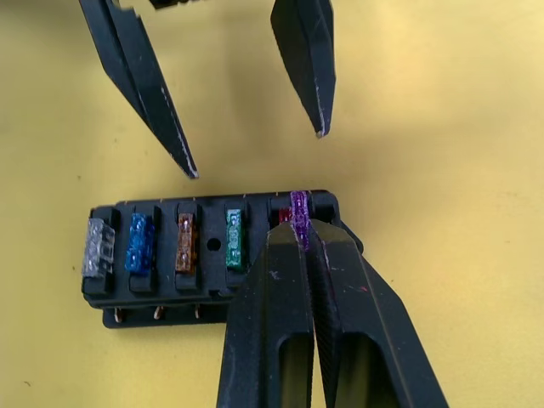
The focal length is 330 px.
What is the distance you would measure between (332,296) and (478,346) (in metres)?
0.100

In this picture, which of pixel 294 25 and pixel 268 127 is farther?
pixel 268 127

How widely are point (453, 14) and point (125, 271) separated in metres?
0.215

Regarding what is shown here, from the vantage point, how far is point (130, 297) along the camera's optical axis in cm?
11.3

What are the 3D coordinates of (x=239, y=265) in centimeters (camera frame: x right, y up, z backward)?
(-1.0, -2.1, -10.8)

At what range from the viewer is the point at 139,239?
0.373 ft

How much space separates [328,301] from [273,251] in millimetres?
17

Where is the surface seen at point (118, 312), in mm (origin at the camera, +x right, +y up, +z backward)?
(-57, -41, -123)

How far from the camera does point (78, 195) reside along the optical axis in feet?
0.513

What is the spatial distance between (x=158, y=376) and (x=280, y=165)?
0.337 feet

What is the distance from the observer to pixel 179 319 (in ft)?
0.407

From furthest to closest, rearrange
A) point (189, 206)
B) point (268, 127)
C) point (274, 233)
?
point (268, 127)
point (189, 206)
point (274, 233)

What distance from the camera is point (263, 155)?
0.523 ft

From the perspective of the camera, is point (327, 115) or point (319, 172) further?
point (319, 172)

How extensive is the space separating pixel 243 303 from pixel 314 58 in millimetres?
85

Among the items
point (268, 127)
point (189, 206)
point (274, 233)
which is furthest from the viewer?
point (268, 127)

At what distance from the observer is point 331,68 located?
0.112 metres

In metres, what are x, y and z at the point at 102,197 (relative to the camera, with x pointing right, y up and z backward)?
(-0.080, 0.002, -0.156)

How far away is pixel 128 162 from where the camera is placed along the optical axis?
16.2 cm

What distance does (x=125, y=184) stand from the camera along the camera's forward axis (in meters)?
0.158

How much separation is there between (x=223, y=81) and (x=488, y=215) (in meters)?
0.141

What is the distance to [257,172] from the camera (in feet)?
0.512

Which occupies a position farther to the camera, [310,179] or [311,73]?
[310,179]
